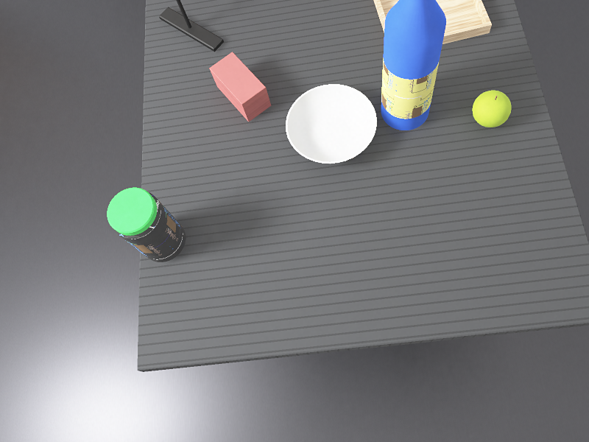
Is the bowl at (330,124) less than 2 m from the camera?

Yes.

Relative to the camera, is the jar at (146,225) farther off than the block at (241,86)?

No.

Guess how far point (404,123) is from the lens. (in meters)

0.957 m.

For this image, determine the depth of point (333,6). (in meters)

1.103 m.

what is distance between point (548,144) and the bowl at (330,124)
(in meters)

0.384 m.

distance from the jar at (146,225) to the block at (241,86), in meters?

0.334 m.

